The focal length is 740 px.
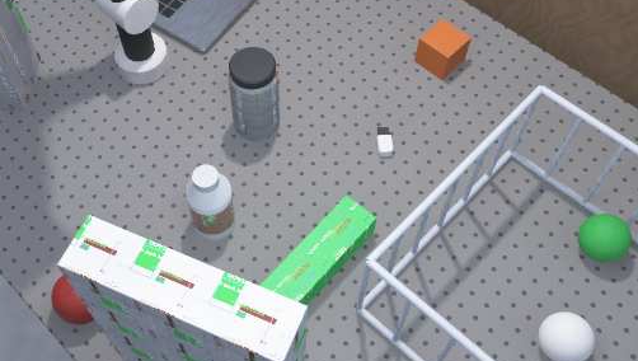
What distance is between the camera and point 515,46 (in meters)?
1.081

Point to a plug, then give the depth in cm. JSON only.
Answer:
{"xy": [384, 141], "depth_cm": 97.7}

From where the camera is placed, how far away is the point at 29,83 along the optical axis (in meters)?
1.011

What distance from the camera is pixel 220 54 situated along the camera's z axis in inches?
41.83

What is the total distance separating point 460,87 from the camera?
1043mm

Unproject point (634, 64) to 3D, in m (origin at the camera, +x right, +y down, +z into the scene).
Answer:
(0.415, -0.154, 1.019)

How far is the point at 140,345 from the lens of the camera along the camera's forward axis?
27.45 inches

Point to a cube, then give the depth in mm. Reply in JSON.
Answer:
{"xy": [442, 48], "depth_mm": 1012}

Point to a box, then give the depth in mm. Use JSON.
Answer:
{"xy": [1, 52], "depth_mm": 912}

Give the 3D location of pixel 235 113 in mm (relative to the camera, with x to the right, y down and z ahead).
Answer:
(-108, -86, 946)

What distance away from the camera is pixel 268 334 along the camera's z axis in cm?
55.4

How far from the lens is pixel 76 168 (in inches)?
37.79

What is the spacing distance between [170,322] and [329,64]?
1.878 ft

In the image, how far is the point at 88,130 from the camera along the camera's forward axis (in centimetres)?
99.1
